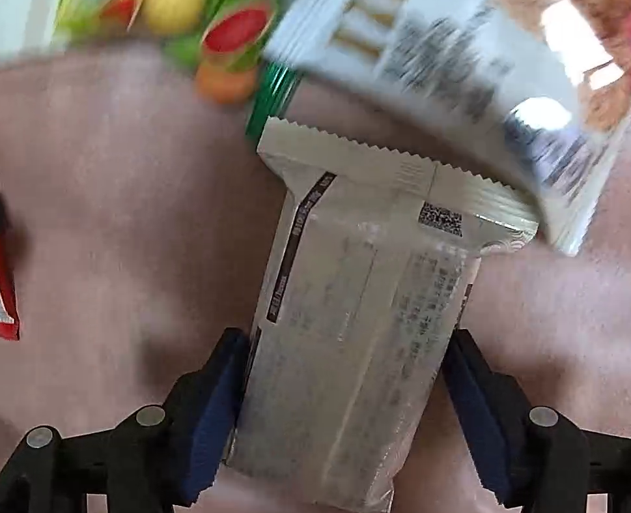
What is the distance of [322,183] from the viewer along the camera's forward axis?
9.2cm

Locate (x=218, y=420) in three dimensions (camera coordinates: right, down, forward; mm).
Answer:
(-22, 37, 85)

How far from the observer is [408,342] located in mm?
91

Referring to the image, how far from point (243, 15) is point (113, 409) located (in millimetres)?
164

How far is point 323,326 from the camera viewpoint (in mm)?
93

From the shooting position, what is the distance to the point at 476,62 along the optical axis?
8.1cm

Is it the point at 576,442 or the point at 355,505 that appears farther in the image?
the point at 355,505

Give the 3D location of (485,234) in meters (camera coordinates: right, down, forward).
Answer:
(0.039, -0.005, 0.088)

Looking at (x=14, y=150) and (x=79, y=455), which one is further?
(x=14, y=150)

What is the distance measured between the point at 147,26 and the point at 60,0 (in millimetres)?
44

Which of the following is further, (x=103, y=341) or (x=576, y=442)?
(x=103, y=341)

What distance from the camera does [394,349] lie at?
0.299ft

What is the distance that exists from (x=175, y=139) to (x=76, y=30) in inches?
2.08

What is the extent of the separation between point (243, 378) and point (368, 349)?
0.112ft

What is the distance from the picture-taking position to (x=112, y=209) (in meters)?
0.124

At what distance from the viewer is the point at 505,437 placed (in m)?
0.068

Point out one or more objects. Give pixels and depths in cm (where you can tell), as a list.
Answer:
- cookie packet (512, 19)
- white packet (355, 313): 9.1 cm

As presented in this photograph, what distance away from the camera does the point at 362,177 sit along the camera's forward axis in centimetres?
9.2
